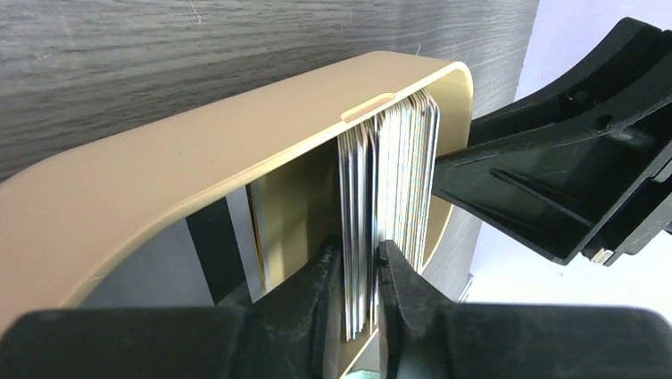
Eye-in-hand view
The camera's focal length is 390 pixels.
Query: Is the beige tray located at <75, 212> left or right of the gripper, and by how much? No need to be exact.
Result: 4 centimetres left
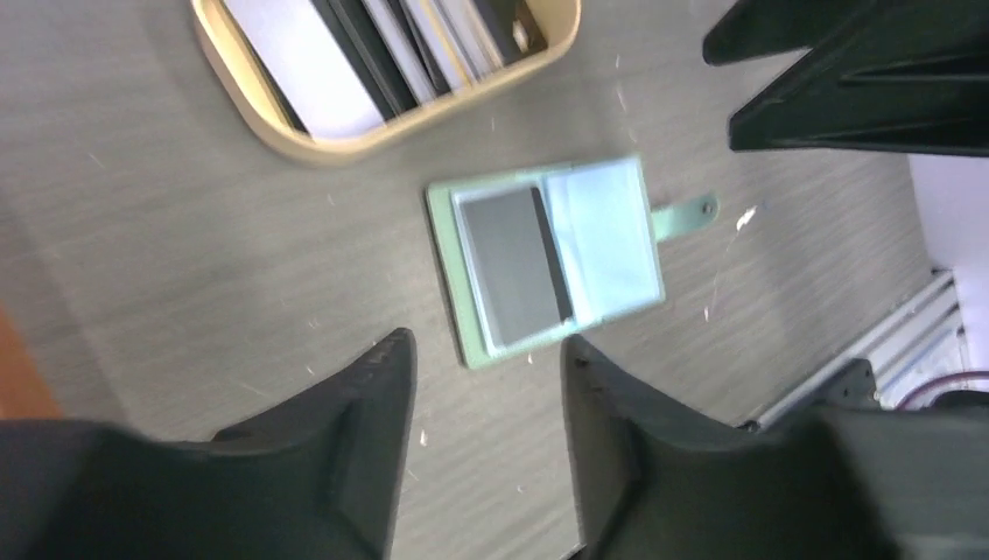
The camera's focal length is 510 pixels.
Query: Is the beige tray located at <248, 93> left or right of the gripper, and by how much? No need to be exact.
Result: 10 centimetres left
